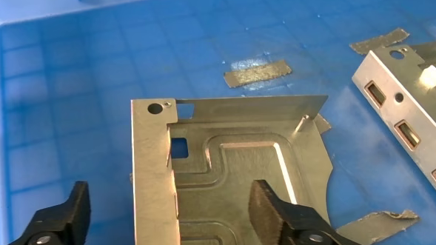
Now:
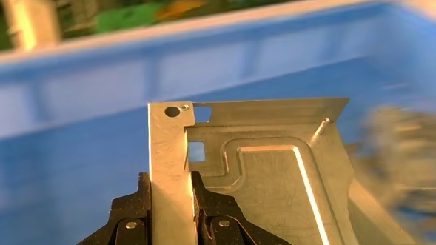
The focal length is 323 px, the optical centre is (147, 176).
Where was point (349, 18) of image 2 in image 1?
out of view
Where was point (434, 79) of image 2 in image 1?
out of view
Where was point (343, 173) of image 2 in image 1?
moved
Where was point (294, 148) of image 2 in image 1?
moved
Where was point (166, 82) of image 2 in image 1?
out of view
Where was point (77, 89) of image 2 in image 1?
out of view
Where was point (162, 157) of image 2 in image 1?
moved
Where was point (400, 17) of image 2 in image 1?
out of view
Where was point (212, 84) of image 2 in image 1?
out of view
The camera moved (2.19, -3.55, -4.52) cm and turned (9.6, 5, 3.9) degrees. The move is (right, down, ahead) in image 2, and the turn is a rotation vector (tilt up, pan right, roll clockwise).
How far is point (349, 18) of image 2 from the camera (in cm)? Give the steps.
Same point in image 1: out of view, so can't triangulate
Depth by eye ≈ 35.7 cm
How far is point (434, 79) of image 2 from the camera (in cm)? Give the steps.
Same point in image 1: out of view, so can't triangulate
Depth by eye ≈ 34.1 cm
